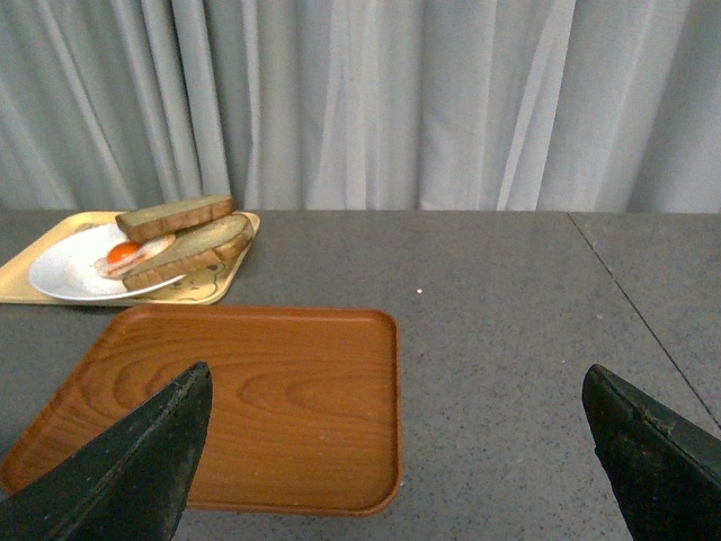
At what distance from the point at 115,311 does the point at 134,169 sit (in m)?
0.302

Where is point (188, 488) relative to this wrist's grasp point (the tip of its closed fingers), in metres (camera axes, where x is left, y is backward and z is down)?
(0.042, 0.011, 0.020)

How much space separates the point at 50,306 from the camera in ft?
1.730

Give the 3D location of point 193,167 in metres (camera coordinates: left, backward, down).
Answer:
(0.260, -0.692, -0.168)

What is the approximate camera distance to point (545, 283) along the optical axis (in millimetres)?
546

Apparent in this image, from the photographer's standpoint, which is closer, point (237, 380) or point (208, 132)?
point (237, 380)

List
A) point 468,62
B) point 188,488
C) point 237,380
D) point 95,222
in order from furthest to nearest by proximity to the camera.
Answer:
point 95,222 > point 468,62 > point 237,380 > point 188,488

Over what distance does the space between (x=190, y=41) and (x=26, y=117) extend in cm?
29.7

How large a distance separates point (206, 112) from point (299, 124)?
0.429 feet

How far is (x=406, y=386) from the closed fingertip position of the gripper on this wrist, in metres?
0.322

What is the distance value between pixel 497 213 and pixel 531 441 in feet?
1.401

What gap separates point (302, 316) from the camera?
0.493m

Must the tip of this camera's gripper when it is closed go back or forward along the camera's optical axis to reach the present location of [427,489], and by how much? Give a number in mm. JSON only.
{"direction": "forward", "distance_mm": 228}

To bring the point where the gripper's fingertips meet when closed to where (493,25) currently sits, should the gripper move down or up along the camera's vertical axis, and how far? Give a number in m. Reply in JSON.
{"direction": "up", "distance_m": 0.323}

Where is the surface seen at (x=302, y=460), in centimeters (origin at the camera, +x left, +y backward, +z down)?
(4.6, -34.8, 14.4)

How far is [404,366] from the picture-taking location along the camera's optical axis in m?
0.431

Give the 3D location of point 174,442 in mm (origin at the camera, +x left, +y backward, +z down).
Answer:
(34, -82, 31)

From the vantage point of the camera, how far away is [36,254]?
24.42 inches

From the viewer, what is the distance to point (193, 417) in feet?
0.291

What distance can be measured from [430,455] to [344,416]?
0.079 meters

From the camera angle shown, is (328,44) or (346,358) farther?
(328,44)

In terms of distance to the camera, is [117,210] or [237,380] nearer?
[237,380]

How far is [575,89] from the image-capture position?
58.9 centimetres

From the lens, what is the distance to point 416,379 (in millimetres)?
418

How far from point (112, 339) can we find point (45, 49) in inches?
17.36

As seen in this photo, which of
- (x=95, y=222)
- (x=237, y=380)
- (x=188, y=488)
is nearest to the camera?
(x=188, y=488)

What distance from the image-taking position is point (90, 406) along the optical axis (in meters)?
0.395
